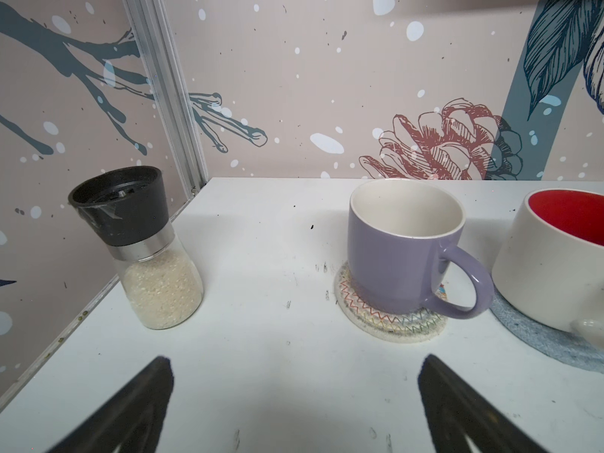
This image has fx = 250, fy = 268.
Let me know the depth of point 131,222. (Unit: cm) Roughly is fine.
Looks like 18 centimetres.
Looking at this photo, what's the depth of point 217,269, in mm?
It's 294 millimetres away.
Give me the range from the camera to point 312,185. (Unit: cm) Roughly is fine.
Roughly 45 centimetres.
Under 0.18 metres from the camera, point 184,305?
no
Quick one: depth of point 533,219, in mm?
It's 199 millimetres away.
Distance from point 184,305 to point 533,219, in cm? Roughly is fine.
Just about 30 centimetres.
